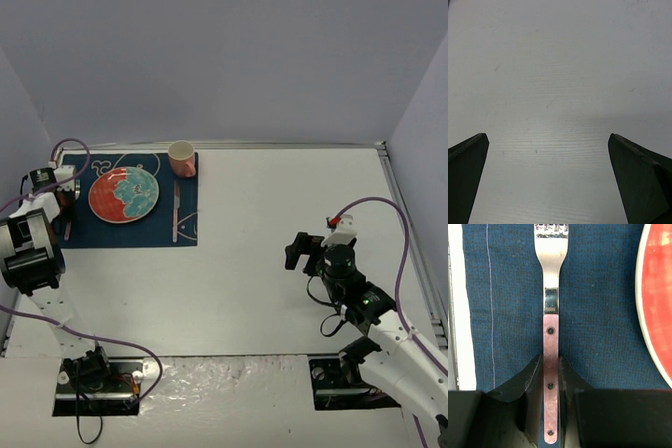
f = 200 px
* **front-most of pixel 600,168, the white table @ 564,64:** Pixel 600,168.
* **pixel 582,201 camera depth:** 25.6cm.
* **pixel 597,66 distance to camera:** 30.3cm.
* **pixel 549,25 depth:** 34.1cm.
